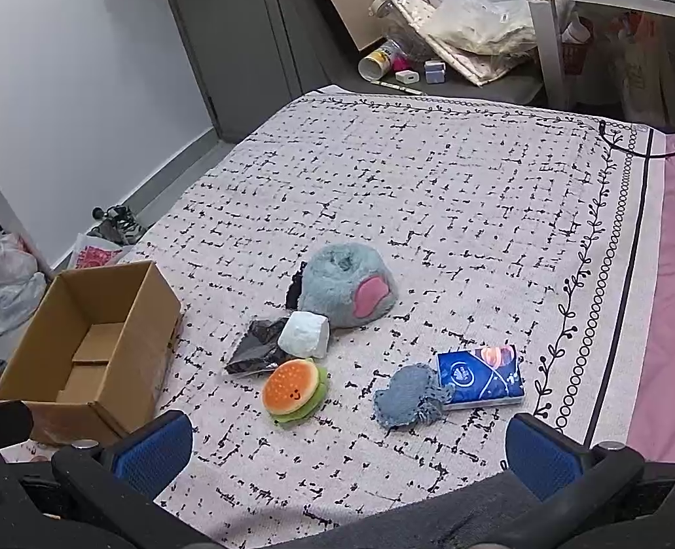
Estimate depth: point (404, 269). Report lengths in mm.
That's 543 mm.
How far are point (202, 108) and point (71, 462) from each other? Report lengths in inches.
About 79.4 in apart.
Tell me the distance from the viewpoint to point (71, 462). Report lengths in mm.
It's roughly 77 mm from the lens.
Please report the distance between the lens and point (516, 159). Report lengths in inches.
About 25.5 in.
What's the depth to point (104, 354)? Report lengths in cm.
The depth is 55.5 cm.
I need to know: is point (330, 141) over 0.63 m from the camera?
yes
